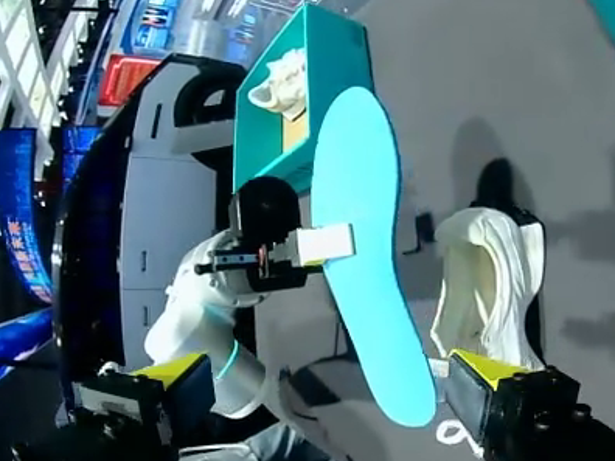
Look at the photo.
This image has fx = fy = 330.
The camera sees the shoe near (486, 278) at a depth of 12.4 in.
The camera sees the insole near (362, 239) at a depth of 8.5 in.
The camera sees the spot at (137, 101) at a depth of 96.5 in.
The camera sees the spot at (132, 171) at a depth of 93.1 in.
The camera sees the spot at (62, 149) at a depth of 202.5 in.
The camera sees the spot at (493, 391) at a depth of 2.8 in.
